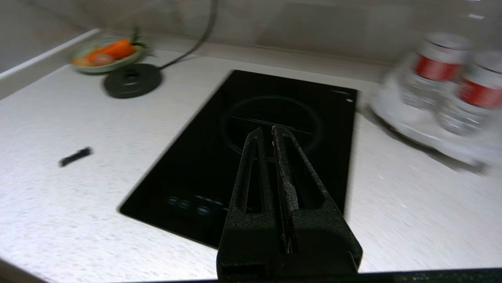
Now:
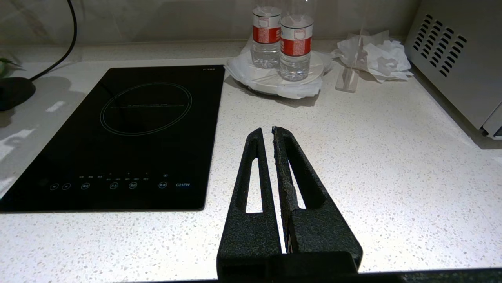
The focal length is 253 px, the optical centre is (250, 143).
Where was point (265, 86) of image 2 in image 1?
[420, 135]
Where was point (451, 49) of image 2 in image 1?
out of view
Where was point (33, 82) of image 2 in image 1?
[162, 71]
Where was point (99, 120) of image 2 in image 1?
[219, 130]
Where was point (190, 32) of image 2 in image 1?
[325, 45]
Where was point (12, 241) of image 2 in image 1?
[130, 253]
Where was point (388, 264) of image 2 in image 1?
out of view
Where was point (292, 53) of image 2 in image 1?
[475, 101]
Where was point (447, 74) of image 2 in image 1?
out of view
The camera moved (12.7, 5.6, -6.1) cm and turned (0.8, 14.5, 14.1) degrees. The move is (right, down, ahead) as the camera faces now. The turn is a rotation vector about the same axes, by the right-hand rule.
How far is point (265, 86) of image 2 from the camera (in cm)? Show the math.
In image 1: (420, 135)
Lens distortion: small
With the camera's turn undone = (420, 135) rotated by (-0.8, -14.5, -14.1) degrees = (334, 110)
Parallax in x = 334 - 265 = 69 px
Pixels from centre = 334 - 250 = 84 px
Depth = (focal length · move right - pixels from centre · move ahead) / parallax = (253 · 12.7 - 84 · (-6.1)) / 69 = (3213.1 - (-512.4)) / 69 = 3725.5 / 69 = 54.0 cm
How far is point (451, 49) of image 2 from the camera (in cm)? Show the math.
In image 1: out of view, so can't triangulate
Estimated depth ≈ 49.1 cm
